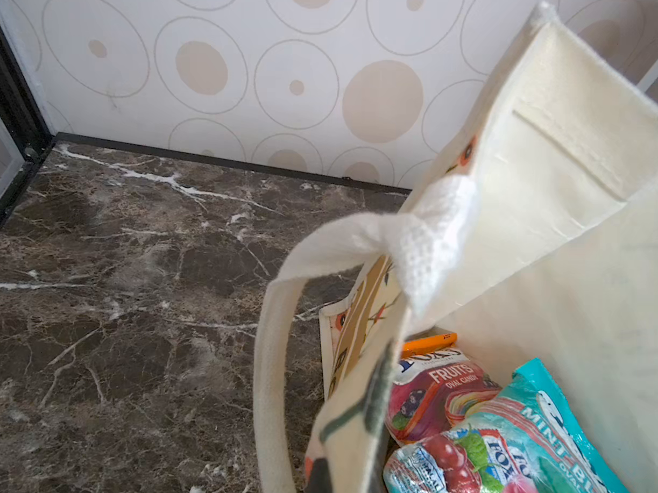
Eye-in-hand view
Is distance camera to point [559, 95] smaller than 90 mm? No
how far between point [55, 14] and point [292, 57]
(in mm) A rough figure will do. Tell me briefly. About 248 mm.
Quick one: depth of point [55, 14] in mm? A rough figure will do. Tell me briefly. 404 mm.
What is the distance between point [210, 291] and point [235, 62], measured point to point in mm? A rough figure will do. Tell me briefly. 253 mm or so.
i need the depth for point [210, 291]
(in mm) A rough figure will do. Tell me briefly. I'd estimate 380 mm.
